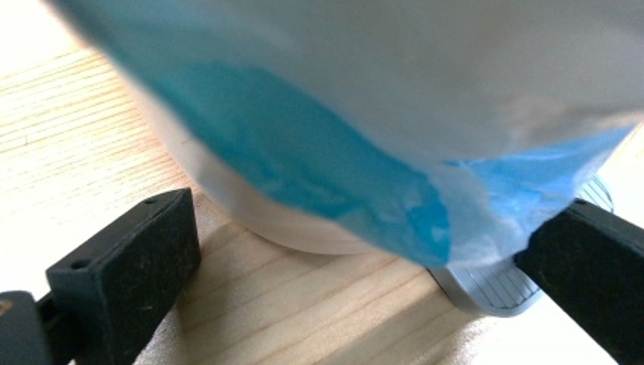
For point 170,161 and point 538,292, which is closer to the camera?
point 538,292

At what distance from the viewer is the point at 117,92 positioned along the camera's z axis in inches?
4.82

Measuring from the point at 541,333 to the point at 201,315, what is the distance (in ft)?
0.32

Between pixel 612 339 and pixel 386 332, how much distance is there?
0.05 m

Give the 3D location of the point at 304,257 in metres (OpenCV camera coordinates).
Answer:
(-0.005, 0.023, 0.100)

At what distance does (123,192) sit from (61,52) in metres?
0.07

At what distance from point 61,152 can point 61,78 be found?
0.114ft

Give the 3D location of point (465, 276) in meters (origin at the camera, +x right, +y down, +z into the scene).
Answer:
(0.042, 0.027, 0.095)

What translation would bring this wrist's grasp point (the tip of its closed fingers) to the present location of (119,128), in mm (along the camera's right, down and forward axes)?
(-81, -26, 1)

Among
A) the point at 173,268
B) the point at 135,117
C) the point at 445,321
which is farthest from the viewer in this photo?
the point at 135,117

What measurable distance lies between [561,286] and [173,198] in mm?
91

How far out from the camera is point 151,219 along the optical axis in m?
0.07

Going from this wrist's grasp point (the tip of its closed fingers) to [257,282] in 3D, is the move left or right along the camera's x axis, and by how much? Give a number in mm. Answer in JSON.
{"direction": "left", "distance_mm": 28}

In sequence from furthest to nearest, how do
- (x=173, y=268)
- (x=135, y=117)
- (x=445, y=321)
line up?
(x=135, y=117) > (x=445, y=321) > (x=173, y=268)

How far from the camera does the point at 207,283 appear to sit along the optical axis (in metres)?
0.09

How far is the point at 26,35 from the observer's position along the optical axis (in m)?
0.13

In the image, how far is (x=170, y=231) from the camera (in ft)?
0.24

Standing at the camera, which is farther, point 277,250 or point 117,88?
point 117,88

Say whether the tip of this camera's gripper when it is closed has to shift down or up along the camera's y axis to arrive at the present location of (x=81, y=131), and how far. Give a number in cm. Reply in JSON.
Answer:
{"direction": "up", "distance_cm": 2.5}

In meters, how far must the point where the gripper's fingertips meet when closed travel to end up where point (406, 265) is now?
0.03

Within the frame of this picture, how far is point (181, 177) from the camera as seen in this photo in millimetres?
105

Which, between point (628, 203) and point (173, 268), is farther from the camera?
point (628, 203)

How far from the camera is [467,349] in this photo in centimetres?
9.2

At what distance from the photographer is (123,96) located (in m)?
0.12

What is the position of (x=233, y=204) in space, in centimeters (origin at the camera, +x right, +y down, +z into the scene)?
(-2.7, 0.7, 10.1)

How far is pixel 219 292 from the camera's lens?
92 millimetres

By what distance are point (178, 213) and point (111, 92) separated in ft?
0.25
